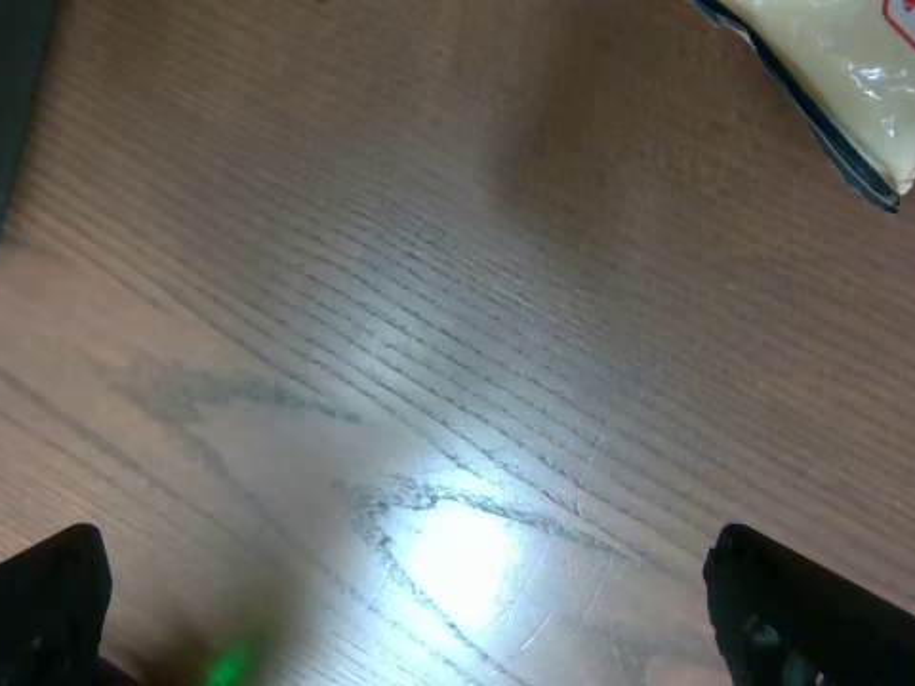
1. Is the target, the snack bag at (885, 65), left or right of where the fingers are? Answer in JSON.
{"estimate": "right"}
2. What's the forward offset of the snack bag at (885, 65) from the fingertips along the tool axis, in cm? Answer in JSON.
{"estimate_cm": 7.2}
